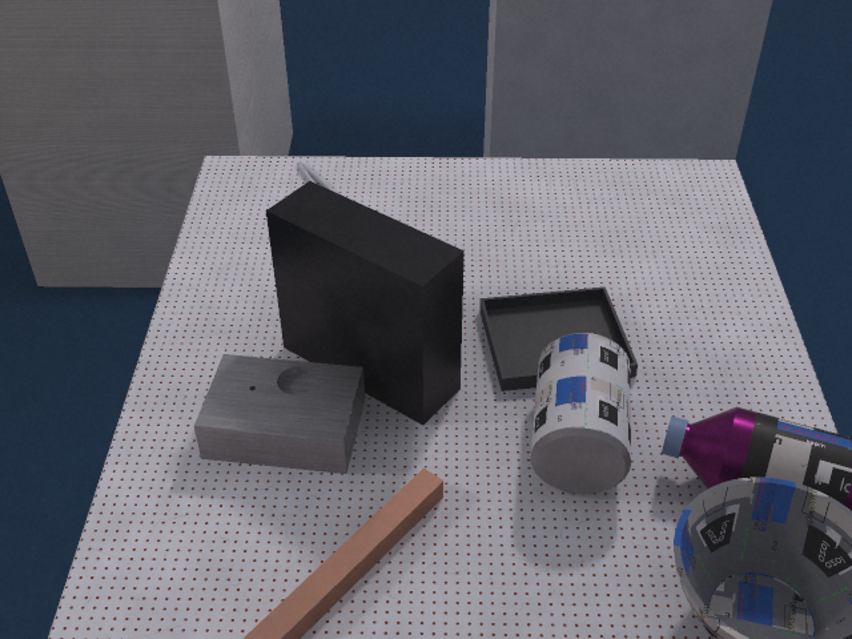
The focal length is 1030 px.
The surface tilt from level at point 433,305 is 90 degrees.
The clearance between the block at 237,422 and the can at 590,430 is 14.1 cm.
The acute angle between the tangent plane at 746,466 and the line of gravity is 36 degrees.
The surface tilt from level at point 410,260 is 0 degrees.
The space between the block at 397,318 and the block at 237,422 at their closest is 0.6 cm.
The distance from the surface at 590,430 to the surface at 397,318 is 16.7 cm.
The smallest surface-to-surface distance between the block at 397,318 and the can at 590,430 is 6.4 cm.
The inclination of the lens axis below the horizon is 42 degrees.
